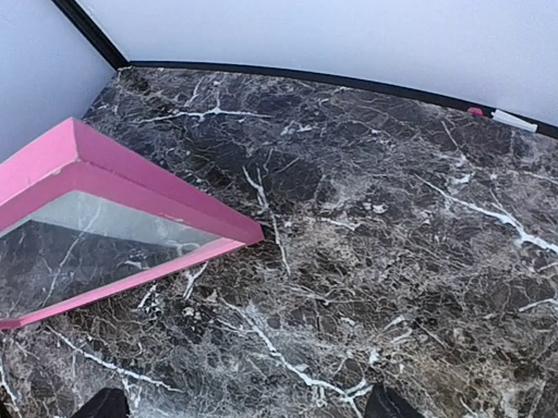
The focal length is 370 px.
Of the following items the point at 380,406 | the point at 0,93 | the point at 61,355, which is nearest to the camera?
the point at 380,406

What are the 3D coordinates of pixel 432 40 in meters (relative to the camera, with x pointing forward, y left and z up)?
(0.402, -0.190, 0.205)

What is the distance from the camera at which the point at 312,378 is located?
35.5 centimetres

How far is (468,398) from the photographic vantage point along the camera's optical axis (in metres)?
0.30

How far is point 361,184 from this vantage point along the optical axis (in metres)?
0.44

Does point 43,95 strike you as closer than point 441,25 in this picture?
No

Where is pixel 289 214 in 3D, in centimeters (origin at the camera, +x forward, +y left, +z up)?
(45.1, -1.2, -0.7)

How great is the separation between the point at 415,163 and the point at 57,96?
2.398ft

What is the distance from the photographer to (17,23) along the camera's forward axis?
562mm

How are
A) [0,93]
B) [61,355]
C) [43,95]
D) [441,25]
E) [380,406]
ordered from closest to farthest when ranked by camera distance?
[380,406], [441,25], [61,355], [0,93], [43,95]

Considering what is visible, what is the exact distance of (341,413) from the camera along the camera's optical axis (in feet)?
1.08

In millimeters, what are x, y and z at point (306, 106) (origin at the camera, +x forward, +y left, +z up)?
(521, -41, 147)

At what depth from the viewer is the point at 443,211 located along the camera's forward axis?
391 millimetres

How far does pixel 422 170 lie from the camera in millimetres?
421

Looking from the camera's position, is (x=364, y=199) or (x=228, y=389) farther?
(x=364, y=199)

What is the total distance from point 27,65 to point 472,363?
2.931 feet

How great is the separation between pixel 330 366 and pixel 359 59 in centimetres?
39.8

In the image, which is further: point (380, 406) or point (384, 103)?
point (384, 103)

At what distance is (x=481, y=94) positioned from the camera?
1.416ft

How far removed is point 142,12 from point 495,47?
1.928 feet

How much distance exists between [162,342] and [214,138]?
11.86 inches

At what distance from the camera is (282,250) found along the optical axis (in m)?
0.43

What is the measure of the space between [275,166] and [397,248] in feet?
0.63
